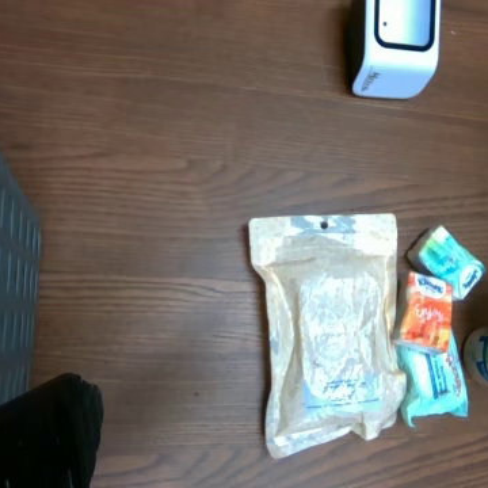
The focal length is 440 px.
Would cropping away the right half of this picture keep the rounded white scanner in view?
[A] yes [B] no
[B]
Could the gripper sweep through the whole left half of the photo and hit the rounded white scanner?
[A] yes [B] no
[B]
Where should a robot be, left or right of the small orange carton at (424, 327), to push it away from the side edge of the picture it's nearest?
[A] right [B] left
[A]
